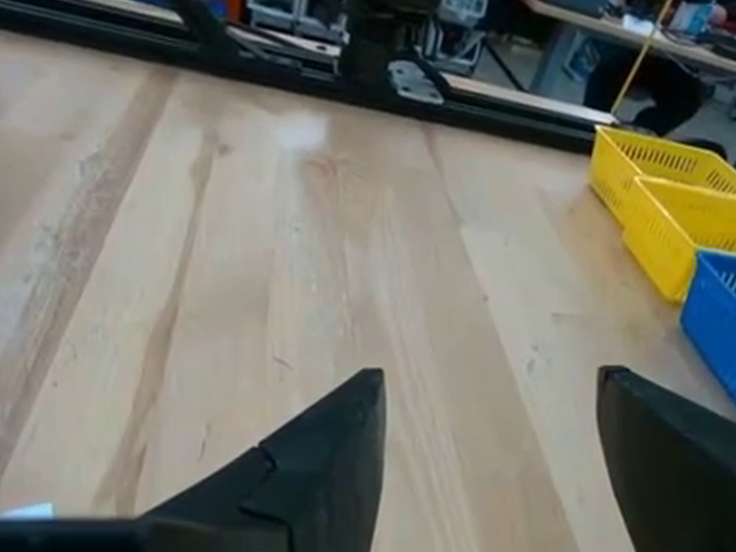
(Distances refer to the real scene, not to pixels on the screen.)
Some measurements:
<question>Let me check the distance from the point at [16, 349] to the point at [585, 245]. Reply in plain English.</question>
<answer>The direct distance between the point at [16, 349] and the point at [585, 245] works out to 41.3 cm.</answer>
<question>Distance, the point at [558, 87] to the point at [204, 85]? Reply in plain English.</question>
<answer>The point at [558, 87] and the point at [204, 85] are 229.0 cm apart.</answer>
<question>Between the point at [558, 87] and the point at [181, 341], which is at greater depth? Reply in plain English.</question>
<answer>Of the point at [558, 87] and the point at [181, 341], the one with the larger depth is the point at [558, 87].</answer>
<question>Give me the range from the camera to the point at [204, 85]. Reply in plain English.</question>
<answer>The point at [204, 85] is at a depth of 59.1 cm.</answer>
